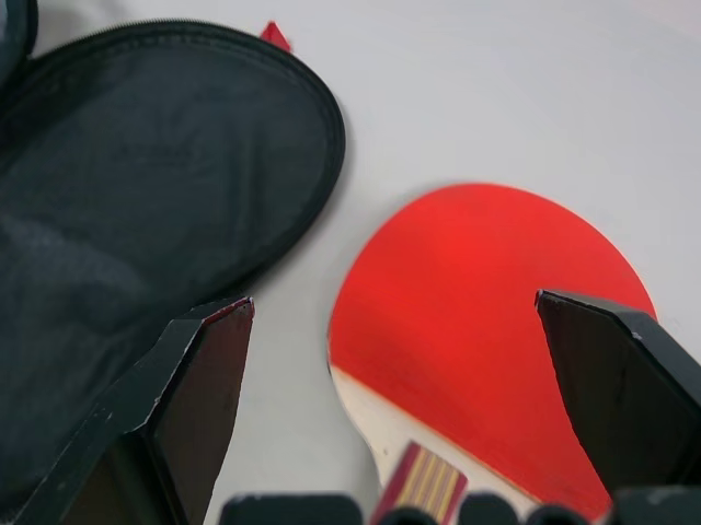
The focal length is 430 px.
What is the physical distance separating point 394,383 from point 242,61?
21.3 cm

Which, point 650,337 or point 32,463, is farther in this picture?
point 32,463

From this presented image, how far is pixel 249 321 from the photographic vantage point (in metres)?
0.10

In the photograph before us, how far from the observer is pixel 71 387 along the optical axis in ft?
0.58

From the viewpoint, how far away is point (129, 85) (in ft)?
0.83

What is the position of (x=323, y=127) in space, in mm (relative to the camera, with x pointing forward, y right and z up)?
(252, -12, 79)

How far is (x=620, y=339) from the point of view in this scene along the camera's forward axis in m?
0.07

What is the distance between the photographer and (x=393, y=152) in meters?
0.26

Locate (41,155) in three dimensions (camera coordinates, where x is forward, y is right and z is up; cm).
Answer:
(22.4, -16.0, 5.6)

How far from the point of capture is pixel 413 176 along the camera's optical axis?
0.26 meters

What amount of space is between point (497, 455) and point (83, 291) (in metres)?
0.20

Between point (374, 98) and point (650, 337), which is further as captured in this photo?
point (374, 98)

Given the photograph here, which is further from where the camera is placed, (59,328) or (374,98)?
(374,98)

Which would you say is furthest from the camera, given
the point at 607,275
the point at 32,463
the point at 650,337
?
the point at 607,275

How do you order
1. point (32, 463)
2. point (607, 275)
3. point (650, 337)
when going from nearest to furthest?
1. point (650, 337)
2. point (32, 463)
3. point (607, 275)

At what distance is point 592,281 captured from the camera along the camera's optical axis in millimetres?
227

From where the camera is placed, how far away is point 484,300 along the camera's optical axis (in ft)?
0.71

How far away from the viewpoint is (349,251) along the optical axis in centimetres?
22.9

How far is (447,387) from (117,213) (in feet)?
0.59

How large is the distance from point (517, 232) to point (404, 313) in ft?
0.27

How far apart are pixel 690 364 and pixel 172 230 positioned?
0.671 ft

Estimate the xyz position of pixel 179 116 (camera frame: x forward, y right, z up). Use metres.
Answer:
(0.247, -0.095, 0.084)

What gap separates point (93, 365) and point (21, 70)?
18.1 centimetres
